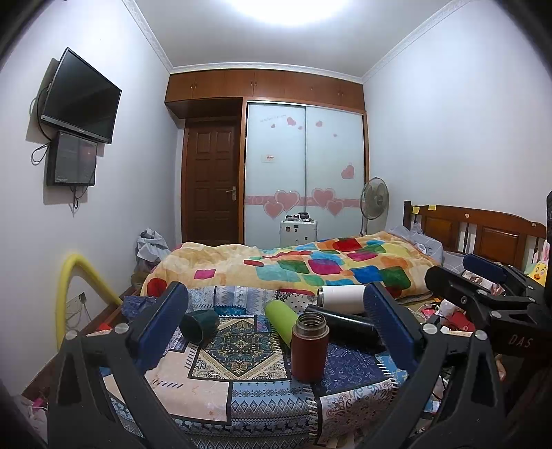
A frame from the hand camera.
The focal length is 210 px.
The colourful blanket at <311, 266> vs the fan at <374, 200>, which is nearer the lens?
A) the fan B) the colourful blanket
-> B
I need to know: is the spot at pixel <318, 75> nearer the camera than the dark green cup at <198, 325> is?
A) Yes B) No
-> B
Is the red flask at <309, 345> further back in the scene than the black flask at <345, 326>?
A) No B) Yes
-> A
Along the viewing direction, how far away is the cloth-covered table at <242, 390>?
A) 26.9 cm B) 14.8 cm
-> A
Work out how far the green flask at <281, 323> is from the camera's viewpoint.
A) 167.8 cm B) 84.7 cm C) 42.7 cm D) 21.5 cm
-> C
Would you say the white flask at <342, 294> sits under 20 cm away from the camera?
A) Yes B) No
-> B
